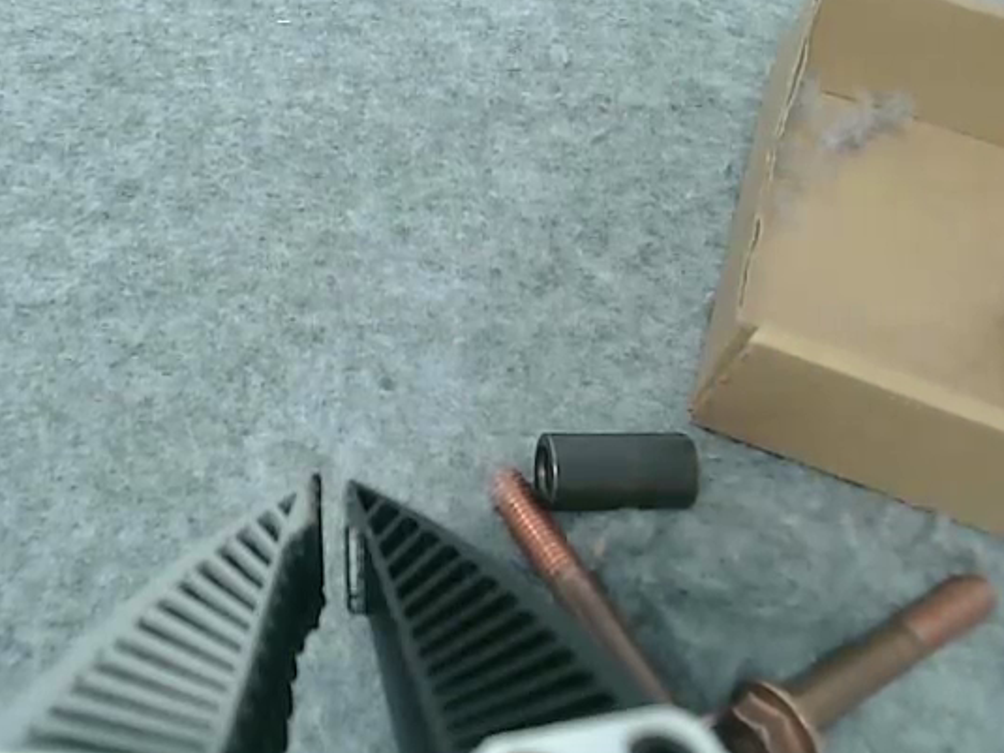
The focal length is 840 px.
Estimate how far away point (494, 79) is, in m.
0.273
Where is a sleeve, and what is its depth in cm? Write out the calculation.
Location: (618, 470)
Endpoints: (533, 472), (699, 472)
Apparent size = 699 - 533 = 166 px
Physical size ≈ 3.7 cm
Depth = focal length × physical size / apparent size = 840 × 3.7 / 166 = 18.7 cm
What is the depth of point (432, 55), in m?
0.279
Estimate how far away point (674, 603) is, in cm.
18.7
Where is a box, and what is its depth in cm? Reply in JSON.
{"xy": [867, 419], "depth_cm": 18.7}
